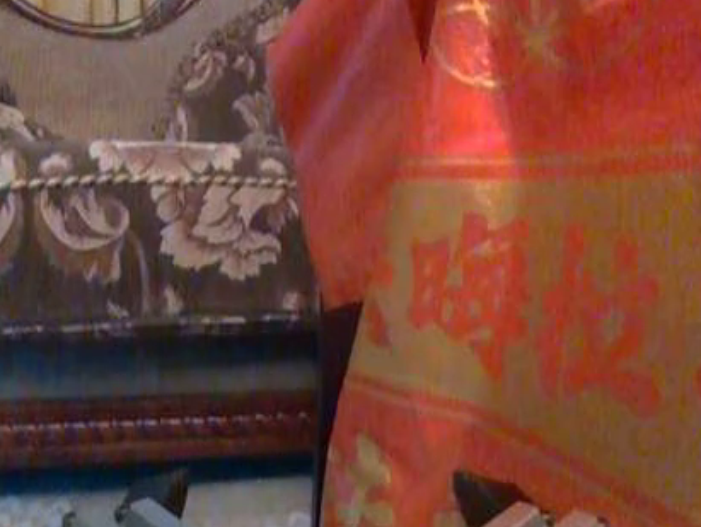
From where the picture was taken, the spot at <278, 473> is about 1036 mm away.
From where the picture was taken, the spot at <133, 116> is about 1550 mm away.
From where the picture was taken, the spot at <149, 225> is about 799 mm away.
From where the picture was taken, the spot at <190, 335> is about 837 mm away.
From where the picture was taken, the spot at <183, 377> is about 922 mm away.
